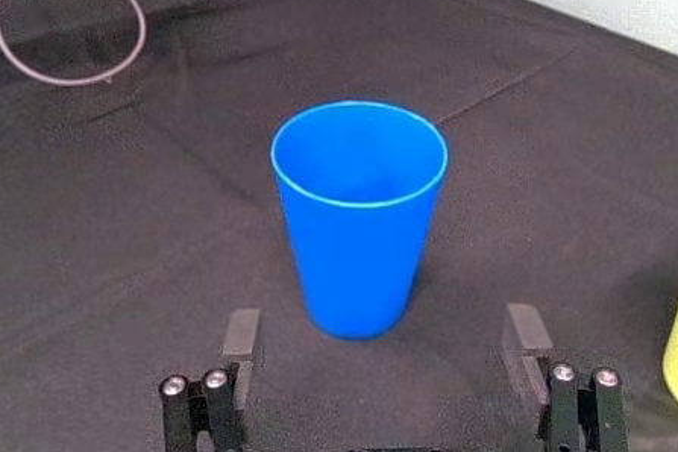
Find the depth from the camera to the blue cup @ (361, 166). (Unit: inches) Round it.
Approx. 10 in.
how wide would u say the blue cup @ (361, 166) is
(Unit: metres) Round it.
Approx. 0.06 m.
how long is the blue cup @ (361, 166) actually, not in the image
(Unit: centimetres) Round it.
Approx. 9 cm.
